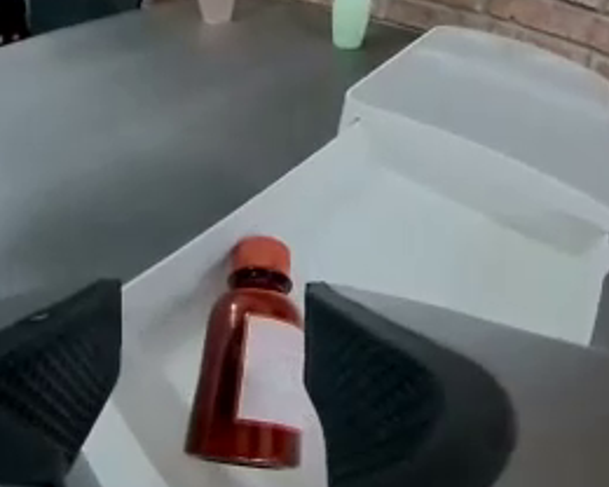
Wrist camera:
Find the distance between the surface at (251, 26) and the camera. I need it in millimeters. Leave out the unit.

546

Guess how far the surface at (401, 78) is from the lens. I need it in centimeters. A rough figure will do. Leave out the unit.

27

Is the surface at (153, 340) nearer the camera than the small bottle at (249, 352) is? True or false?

False

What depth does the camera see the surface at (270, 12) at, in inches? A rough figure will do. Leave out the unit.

24

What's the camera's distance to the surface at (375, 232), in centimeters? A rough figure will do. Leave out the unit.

24

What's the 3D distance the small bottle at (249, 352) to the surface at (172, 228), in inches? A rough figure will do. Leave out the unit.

5

